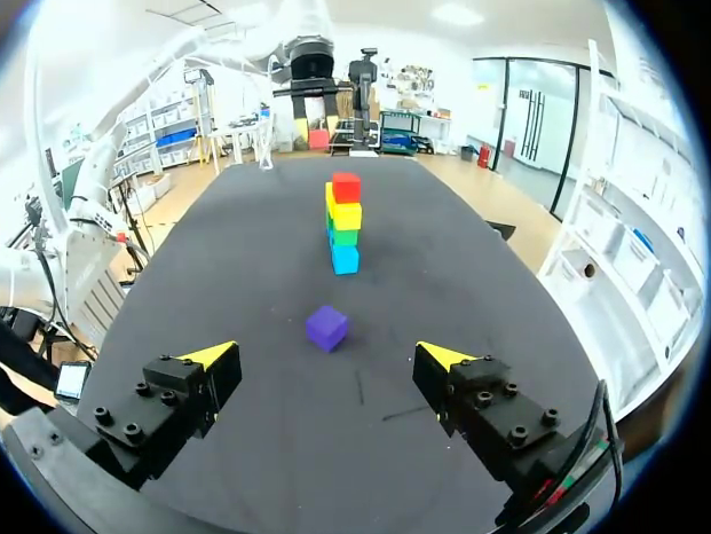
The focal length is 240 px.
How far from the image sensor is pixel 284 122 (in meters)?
3.38

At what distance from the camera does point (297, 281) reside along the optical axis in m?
0.31

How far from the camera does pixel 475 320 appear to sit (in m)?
0.28

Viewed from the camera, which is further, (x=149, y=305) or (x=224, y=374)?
(x=149, y=305)

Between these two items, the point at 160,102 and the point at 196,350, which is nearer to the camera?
the point at 196,350

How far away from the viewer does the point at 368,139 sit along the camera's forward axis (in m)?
2.52

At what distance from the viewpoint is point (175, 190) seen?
2496 millimetres

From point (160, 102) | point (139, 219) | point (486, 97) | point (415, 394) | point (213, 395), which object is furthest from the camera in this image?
point (486, 97)

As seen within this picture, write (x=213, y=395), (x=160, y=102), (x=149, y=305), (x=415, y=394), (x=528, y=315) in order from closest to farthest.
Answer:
(x=213, y=395), (x=415, y=394), (x=149, y=305), (x=528, y=315), (x=160, y=102)

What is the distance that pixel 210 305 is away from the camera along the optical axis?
0.862 ft

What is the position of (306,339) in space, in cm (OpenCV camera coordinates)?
(-5.1, 7.7, 24.4)

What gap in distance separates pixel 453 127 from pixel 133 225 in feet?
17.76

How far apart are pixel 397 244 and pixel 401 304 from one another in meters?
0.13

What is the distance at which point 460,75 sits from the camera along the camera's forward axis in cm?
342.2

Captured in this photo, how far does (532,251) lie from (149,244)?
353.4 cm

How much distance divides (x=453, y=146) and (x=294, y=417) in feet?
17.92

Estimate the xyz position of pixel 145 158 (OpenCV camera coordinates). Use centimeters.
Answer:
(-400.8, -210.2, 299.6)

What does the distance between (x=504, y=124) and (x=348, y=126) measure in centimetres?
302.7

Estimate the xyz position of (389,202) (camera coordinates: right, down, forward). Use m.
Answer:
(0.076, -0.141, 0.513)

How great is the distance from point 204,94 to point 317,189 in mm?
4292

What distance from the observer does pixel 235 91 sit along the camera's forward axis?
2963 mm

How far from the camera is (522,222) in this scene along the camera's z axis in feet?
7.51
